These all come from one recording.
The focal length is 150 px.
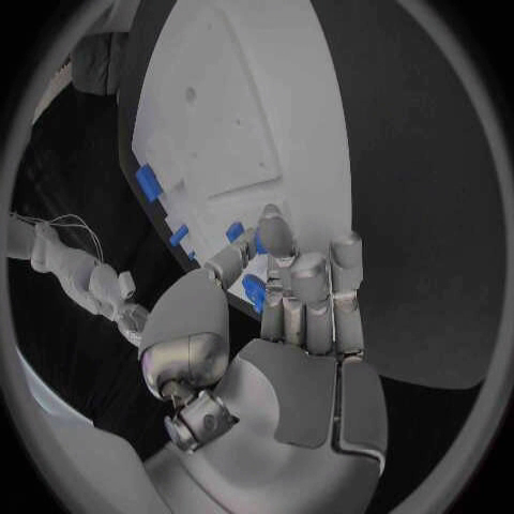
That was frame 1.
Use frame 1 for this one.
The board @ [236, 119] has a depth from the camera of 3.4 inches.
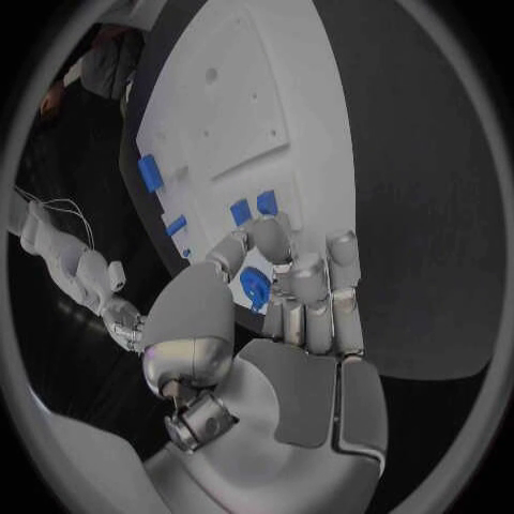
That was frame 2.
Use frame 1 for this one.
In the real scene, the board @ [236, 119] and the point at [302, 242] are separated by 4.0 inches, point to point.
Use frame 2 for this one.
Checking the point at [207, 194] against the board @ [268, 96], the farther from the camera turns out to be the point at [207, 194].
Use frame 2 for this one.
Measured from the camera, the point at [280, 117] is 3.7 inches away.
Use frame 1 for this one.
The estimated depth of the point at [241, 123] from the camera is 3.4 inches.
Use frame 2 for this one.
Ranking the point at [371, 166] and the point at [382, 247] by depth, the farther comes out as the point at [382, 247].
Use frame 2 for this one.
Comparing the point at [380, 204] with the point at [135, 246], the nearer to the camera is the point at [380, 204].
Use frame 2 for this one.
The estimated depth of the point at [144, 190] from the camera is 13.4 inches.
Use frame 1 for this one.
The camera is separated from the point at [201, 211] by 8.0 inches.
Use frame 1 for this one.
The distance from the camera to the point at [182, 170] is 6.7 inches.
